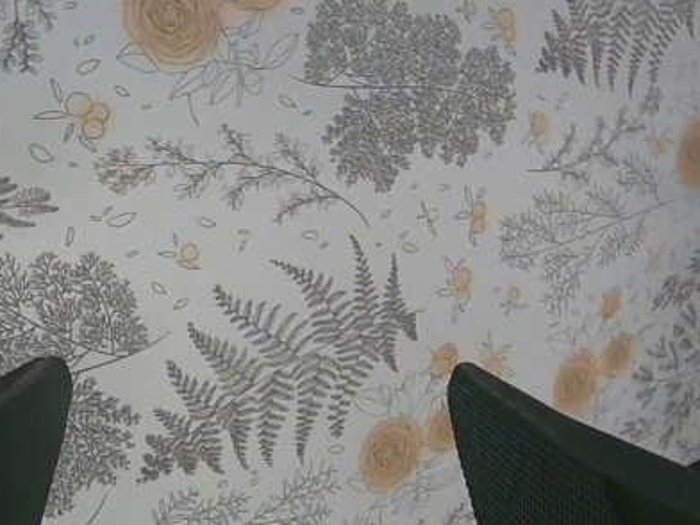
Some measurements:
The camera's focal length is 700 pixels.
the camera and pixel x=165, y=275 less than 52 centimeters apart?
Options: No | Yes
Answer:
Yes
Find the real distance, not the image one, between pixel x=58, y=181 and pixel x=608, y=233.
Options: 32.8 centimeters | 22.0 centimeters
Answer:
32.8 centimeters
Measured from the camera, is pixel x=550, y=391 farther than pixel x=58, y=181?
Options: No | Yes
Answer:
Yes
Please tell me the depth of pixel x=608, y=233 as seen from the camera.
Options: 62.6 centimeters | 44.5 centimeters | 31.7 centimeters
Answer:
44.5 centimeters
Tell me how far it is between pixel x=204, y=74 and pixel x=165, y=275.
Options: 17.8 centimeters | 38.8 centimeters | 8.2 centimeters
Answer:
8.2 centimeters
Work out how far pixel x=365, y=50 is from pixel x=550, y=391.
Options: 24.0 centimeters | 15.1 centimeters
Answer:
24.0 centimeters
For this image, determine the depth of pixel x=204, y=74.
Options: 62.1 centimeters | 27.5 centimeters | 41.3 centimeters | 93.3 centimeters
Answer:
27.5 centimeters
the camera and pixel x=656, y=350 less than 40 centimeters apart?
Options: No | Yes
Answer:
No
